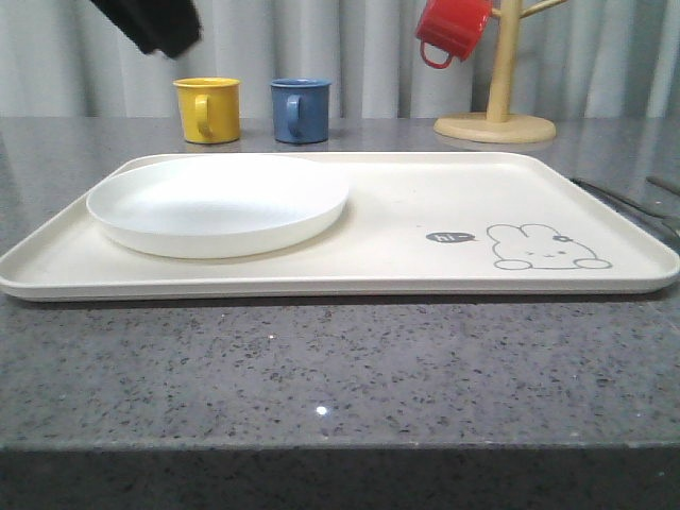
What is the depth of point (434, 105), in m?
0.774
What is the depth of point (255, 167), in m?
0.463
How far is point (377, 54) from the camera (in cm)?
73.9
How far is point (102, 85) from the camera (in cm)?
82.4
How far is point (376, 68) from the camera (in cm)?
74.3
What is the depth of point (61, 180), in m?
0.803
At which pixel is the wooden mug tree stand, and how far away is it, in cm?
(498, 124), 66.7 cm
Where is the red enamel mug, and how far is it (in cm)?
(454, 28), 61.0 cm
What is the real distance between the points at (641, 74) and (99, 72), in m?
0.846
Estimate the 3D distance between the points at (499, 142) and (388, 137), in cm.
20.8
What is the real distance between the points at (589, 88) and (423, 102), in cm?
24.6
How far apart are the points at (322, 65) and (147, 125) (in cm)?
27.6
